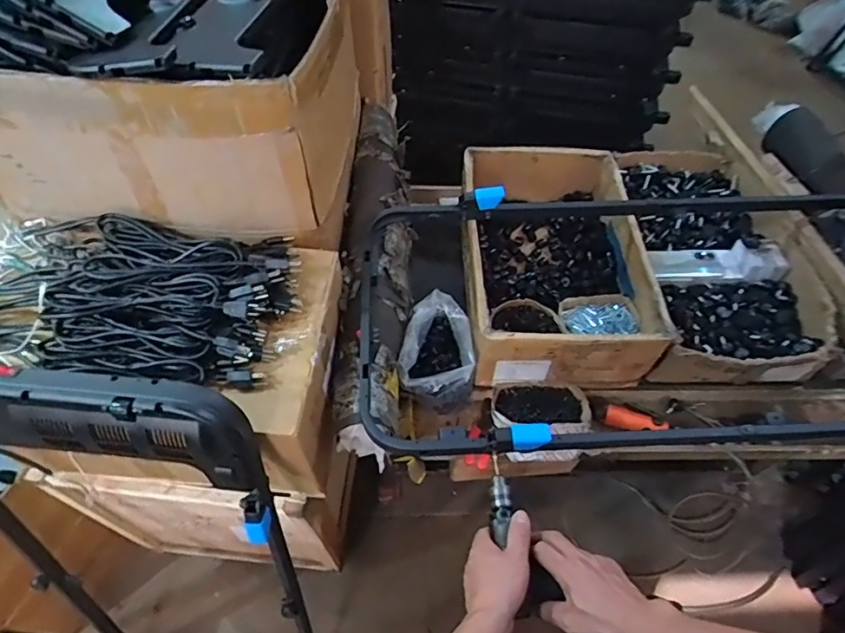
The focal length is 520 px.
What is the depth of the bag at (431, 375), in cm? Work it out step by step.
Edge pixels: (437, 288), (436, 410)
Physical size ≈ 22.7 cm
Size in pixels = √((437 - 436)² + (410 - 288)²) = 122 px
Distance from the camera = focal length × physical size / size in pixels = 520 × 22.7 / 122 = 96.8 cm
